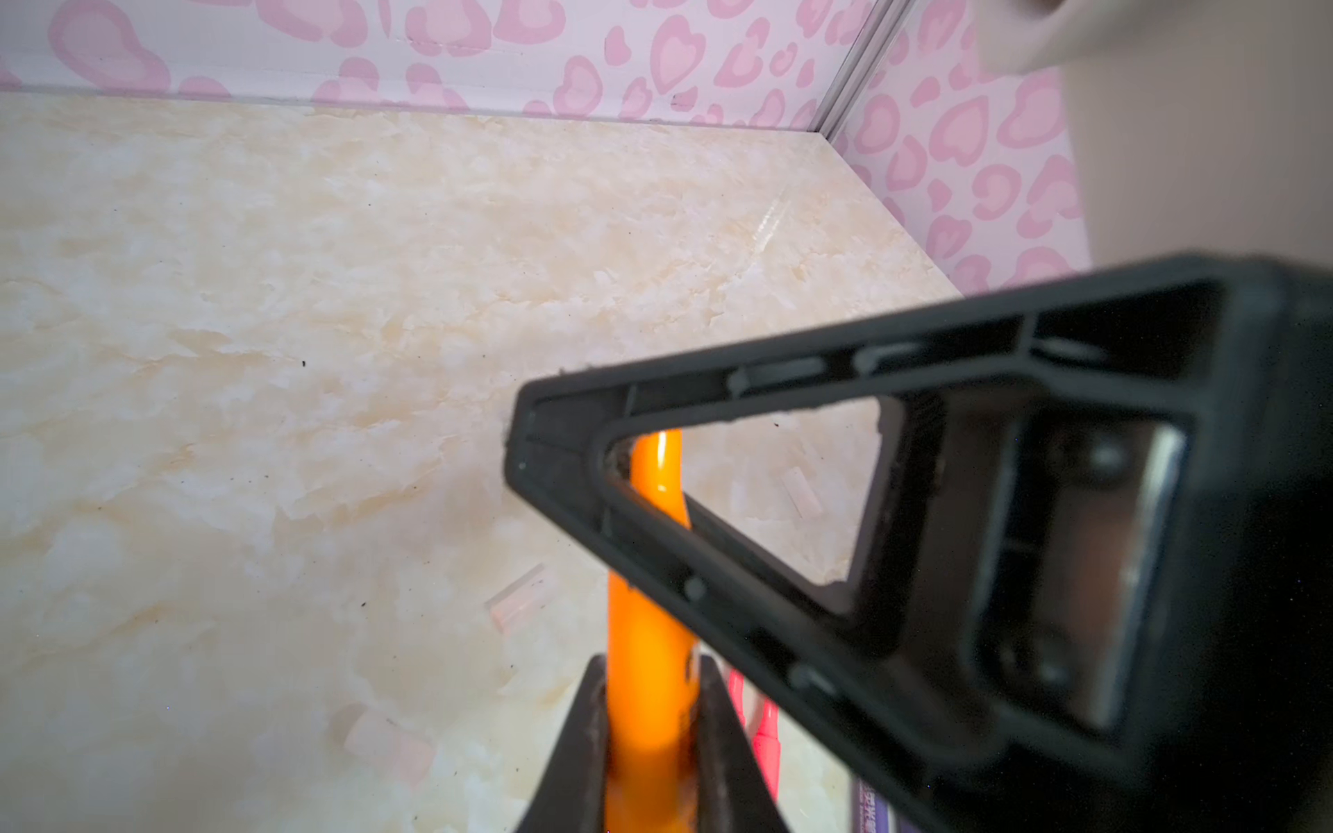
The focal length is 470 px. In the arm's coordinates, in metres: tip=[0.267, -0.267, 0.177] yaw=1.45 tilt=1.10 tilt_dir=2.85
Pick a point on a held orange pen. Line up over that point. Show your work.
Held orange pen: at (646, 620)
Spot straight below the gripper: (644, 685)
Gap right in the image ≈ -0.008 m
Gap up in the image ≈ 0.005 m
Image right, in the arm's axes = (cos(yaw), sin(yaw)) = (cos(1.45), sin(1.45)) = (0.121, 0.993)
Image up, in the arm's axes = (-sin(yaw), cos(yaw)) = (-0.993, 0.121)
Move = gap right * image right + gap up * image up = -0.008 * (0.121, 0.993) + 0.005 * (-0.993, 0.121) = (-0.006, -0.007) m
Goal = tip + move = (0.267, -0.267) + (-0.006, -0.007) = (0.261, -0.274) m
Distance to move = sqrt((-0.006)^2 + (-0.007)^2) = 0.009 m
Lined up before moving (within 0.02 m)? 0.009 < 0.02, so yes
